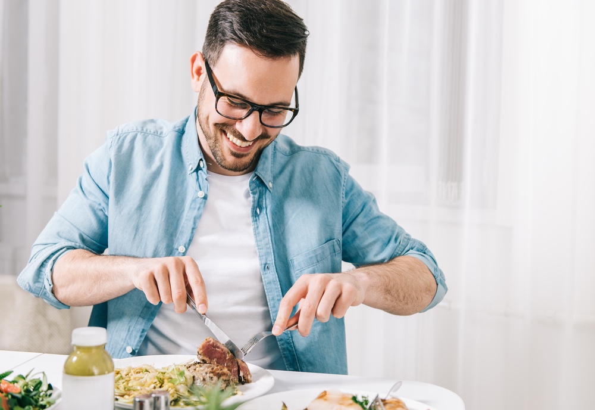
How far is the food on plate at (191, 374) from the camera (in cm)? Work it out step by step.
Opposite edges: (116, 400), (237, 359)
Actual size ≈ 22.6 cm
Apparent size = √((237 − 116)² + (400 − 359)²) = 128 px
Focal length ≈ 560 px
Depth = focal length × actual size / apparent size = 560 × 22.6 / 128 = 98.9 cm
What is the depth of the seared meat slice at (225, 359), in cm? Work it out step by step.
Opposite edges: (198, 347), (251, 375)
Actual size ≈ 11.1 cm
Apparent size = √((251 − 198)² + (375 − 347)²) = 60 px
Depth = focal length × actual size / apparent size = 560 × 11.1 / 60 = 103.6 cm
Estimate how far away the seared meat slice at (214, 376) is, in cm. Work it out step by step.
Opposite edges: (189, 371), (237, 379)
Actual size ≈ 8.6 cm
Apparent size = √((237 − 189)² + (379 − 371)²) = 49 px
Depth = focal length × actual size / apparent size = 560 × 8.6 / 49 = 98.3 cm
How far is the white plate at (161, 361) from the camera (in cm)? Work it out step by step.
Opposite edges: (115, 367), (264, 369)
Actual size ≈ 28.5 cm
Apparent size = √((264 − 115)² + (369 − 367)²) = 149 px
Depth = focal length × actual size / apparent size = 560 × 28.5 / 149 = 107.1 cm
